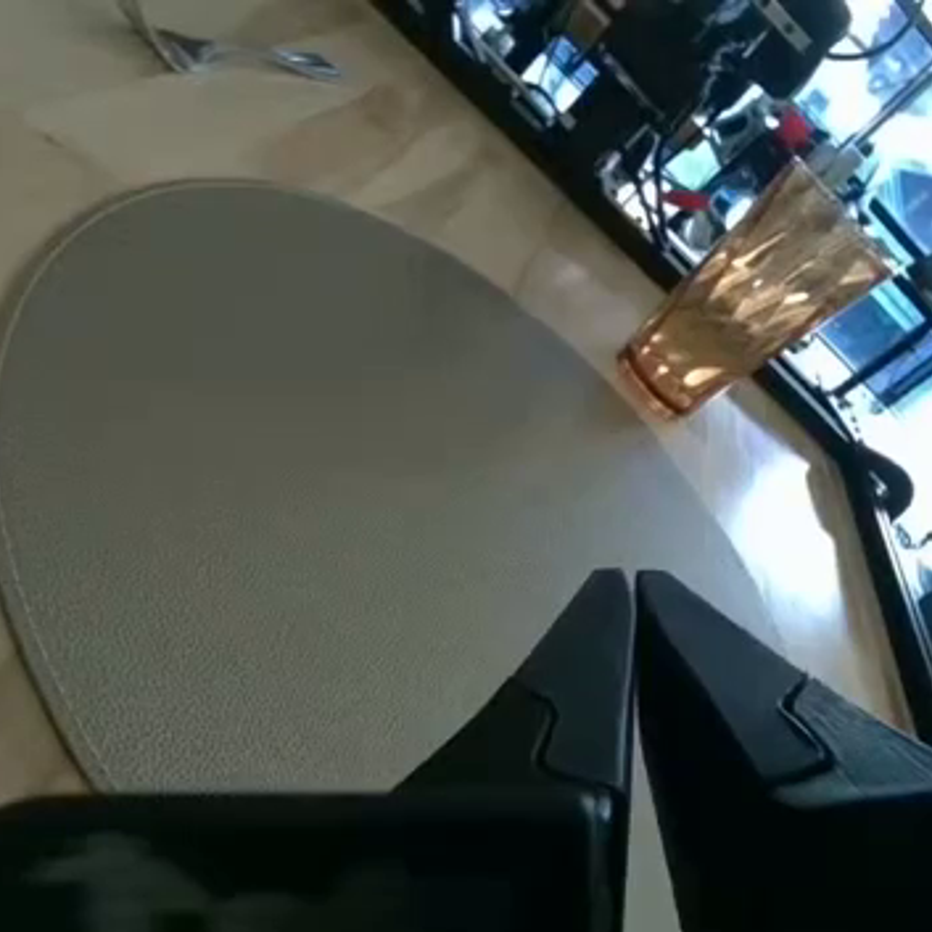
If I poke the amber cup on its left side, will it slide toward the centre of the photo? -> No.
Would the amber cup mostly fit inside a crop of the image's right half? -> Yes.
